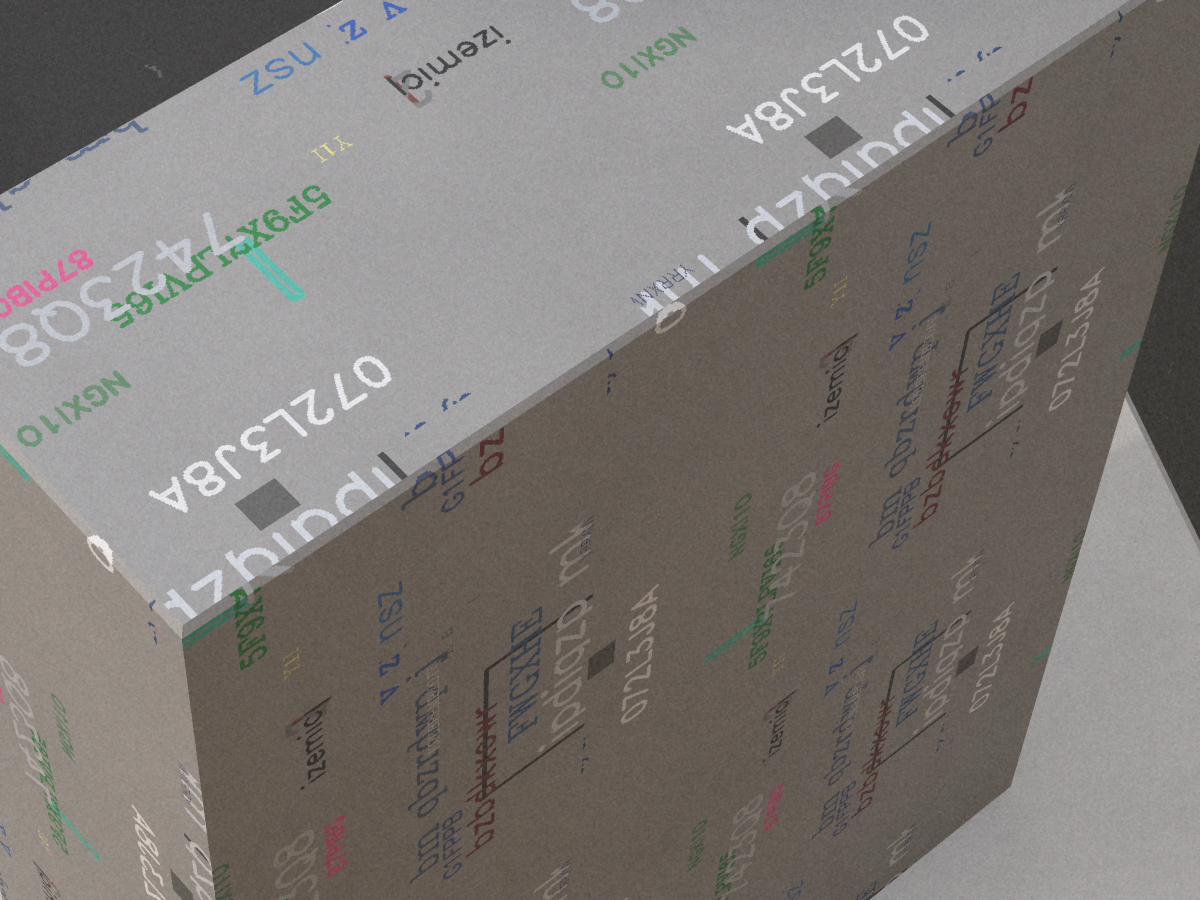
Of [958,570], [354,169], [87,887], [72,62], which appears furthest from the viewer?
[72,62]

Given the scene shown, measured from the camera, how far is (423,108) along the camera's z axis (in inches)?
13.00

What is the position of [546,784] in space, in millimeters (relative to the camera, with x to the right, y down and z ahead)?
(-7, 42, 374)

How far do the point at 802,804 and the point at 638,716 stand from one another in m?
0.073

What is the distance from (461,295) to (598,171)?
0.075ft

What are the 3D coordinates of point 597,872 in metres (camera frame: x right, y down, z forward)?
(0.000, 0.057, 0.405)

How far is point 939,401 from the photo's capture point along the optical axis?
38.1cm

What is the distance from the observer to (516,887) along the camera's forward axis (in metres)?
0.389

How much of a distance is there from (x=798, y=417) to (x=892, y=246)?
2.5 centimetres

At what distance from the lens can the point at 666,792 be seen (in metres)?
0.404

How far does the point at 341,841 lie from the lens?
34.3 cm

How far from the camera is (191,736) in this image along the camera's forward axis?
30.4cm

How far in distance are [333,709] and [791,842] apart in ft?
0.487

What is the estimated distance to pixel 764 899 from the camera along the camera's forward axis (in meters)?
0.462

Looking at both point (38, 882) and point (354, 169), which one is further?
point (38, 882)

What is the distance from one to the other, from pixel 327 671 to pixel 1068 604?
0.252 m

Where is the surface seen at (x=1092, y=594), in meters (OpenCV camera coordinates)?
(0.089, 0.026, 0.541)

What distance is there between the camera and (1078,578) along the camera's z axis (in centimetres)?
54.3

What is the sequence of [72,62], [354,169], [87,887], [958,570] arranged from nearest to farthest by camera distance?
[354,169], [87,887], [958,570], [72,62]

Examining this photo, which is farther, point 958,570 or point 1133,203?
point 958,570

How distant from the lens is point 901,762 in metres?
0.465

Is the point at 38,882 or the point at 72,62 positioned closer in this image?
the point at 38,882

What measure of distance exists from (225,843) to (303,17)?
1.062 ft
